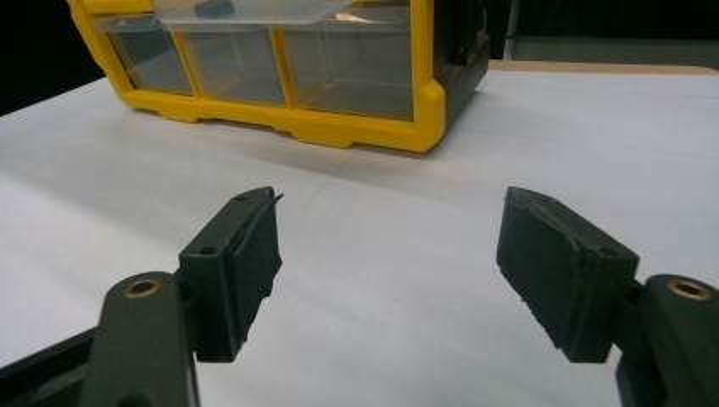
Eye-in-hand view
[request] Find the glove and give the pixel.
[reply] glove not visible
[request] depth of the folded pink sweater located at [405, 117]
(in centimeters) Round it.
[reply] folded pink sweater not found
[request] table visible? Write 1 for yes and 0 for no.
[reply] 1
